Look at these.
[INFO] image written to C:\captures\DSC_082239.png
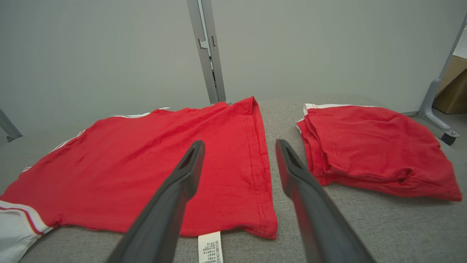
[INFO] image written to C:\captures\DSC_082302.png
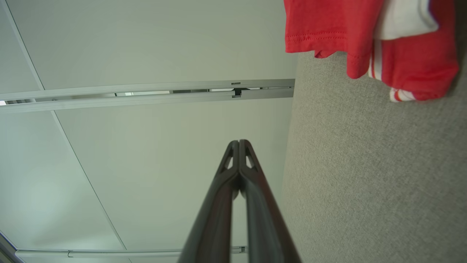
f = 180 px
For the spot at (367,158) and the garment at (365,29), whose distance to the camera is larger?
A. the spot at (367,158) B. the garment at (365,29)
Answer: A
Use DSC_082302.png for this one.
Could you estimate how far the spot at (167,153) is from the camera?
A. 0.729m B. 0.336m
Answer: A
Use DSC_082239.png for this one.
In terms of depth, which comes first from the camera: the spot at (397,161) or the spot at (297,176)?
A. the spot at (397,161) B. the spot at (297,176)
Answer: B
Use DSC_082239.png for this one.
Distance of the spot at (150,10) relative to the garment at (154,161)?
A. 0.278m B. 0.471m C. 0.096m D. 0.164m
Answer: B
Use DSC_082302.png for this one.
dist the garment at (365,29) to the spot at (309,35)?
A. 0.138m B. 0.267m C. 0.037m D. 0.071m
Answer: D
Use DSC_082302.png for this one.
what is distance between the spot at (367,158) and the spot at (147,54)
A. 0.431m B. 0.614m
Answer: B
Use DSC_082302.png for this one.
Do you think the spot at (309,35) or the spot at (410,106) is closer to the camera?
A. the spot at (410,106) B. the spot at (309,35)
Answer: A
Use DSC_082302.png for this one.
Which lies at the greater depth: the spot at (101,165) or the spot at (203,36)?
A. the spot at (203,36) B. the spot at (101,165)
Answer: B
